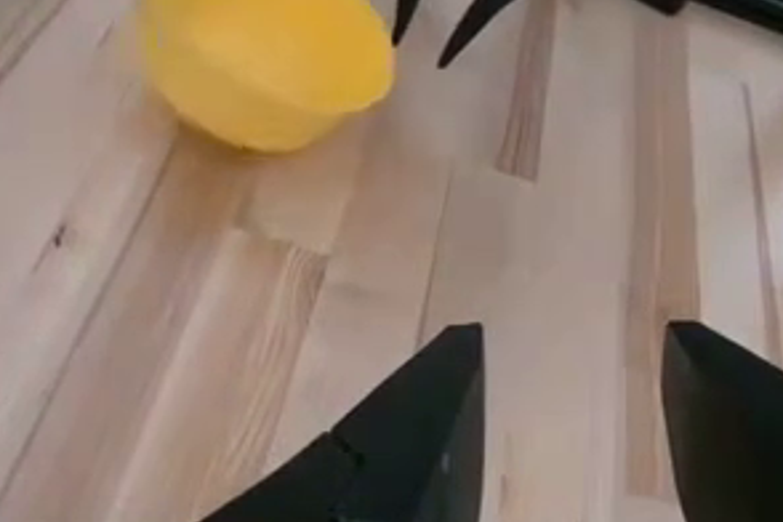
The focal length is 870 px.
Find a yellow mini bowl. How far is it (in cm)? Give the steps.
Position in the image: (264, 30)
Opposite edges: (142, 29), (384, 29)
Apparent size = 384 - 142 = 242 px
Real size ≈ 11.4 cm
Depth = focal length * real size / apparent size = 870 * 11.4 / 242 = 41.0 cm
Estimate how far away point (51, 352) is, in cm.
30.6
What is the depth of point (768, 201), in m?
0.49
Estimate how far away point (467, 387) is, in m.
0.09
